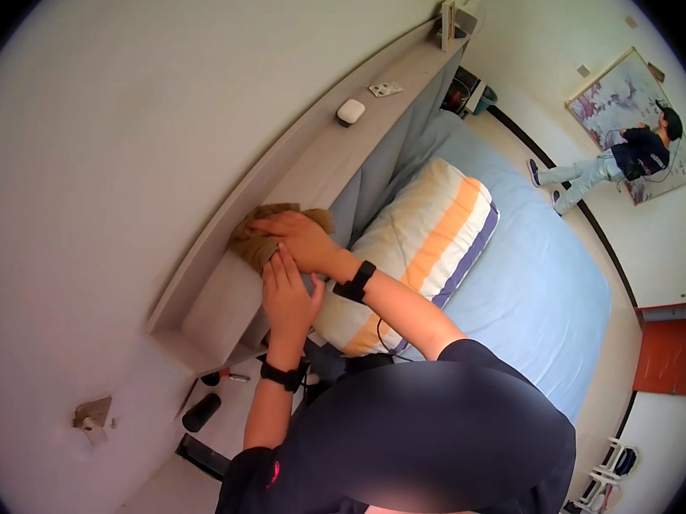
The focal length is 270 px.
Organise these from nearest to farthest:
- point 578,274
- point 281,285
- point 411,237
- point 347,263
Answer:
point 281,285 < point 347,263 < point 411,237 < point 578,274

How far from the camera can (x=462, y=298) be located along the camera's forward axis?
3.174ft

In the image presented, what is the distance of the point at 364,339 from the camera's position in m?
0.73

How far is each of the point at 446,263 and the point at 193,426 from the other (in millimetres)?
958

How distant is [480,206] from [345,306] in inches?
23.81

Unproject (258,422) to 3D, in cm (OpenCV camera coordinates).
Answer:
(-13.3, 26.1, 34.1)

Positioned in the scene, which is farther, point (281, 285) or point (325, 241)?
point (325, 241)

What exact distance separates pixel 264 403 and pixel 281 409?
0.098 feet

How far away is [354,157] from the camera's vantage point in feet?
1.65

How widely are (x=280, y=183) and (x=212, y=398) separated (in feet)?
2.49

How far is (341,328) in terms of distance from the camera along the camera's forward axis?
0.72 meters

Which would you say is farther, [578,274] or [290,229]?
[578,274]

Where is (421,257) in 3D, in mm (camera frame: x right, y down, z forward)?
(251, -1, 820)

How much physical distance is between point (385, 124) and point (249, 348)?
616 mm

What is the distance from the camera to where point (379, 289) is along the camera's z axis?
406 millimetres

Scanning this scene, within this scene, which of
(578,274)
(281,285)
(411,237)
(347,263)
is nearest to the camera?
(281,285)

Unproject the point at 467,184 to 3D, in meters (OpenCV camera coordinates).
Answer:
(0.452, -0.269, 0.859)

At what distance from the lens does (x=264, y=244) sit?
15.96 inches

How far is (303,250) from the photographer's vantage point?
1.369ft

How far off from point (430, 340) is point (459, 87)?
1479 millimetres

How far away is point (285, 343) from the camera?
0.38 meters

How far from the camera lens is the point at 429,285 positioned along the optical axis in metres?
0.83
